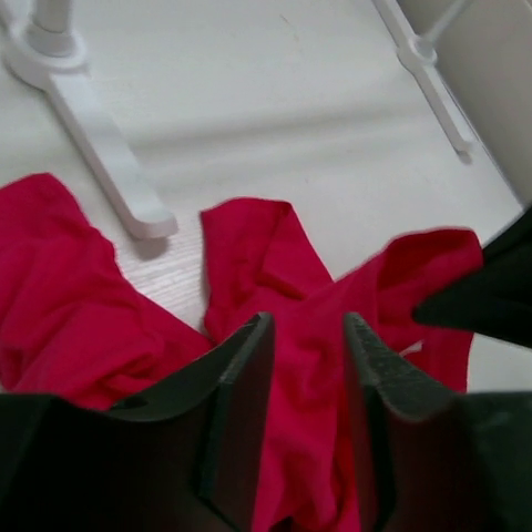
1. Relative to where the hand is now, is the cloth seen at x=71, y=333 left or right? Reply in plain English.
To reach the cloth seen at x=71, y=333, the hand has to go left.
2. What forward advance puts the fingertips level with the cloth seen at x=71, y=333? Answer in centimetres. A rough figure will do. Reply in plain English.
The gripper's remaining advance to be level with the cloth seen at x=71, y=333 is 6 centimetres.
